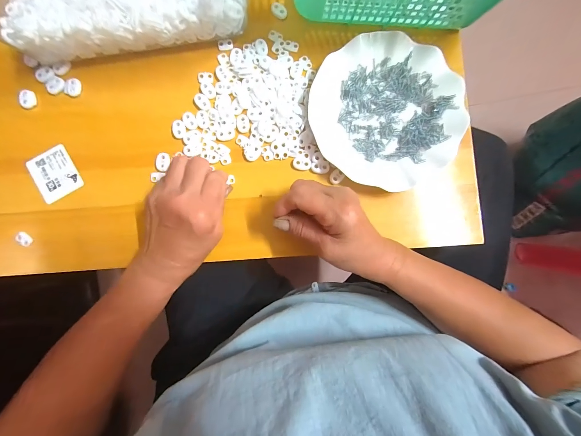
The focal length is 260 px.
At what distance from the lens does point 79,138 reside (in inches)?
13.80

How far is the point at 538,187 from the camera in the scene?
0.70 meters

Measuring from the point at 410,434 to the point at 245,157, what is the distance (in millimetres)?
296

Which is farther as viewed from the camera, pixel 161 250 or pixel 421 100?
pixel 421 100

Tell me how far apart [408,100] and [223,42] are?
247mm

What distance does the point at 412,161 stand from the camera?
315 mm

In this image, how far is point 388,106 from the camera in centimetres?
32.7

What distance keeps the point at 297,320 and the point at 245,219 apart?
0.432 feet

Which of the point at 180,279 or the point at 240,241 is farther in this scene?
the point at 240,241

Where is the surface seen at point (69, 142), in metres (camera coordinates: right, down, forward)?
(-0.292, -0.099, 0.344)

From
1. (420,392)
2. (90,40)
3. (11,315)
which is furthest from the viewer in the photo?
(11,315)

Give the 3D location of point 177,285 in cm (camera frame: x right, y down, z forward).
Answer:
(-11.7, 7.0, 27.1)

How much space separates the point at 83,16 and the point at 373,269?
409mm

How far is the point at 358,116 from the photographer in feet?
1.08

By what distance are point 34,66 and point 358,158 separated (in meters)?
0.42

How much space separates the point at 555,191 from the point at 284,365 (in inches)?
34.81

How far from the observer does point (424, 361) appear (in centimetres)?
20.6

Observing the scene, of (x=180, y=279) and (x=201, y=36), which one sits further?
(x=201, y=36)

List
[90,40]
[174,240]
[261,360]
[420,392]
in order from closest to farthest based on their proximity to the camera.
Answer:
[420,392]
[261,360]
[174,240]
[90,40]

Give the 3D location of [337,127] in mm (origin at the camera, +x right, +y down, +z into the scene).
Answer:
(58, -111, 323)

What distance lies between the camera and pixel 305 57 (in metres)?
0.33

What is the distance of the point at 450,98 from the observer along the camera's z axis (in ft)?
1.04

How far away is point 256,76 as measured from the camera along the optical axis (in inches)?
12.87
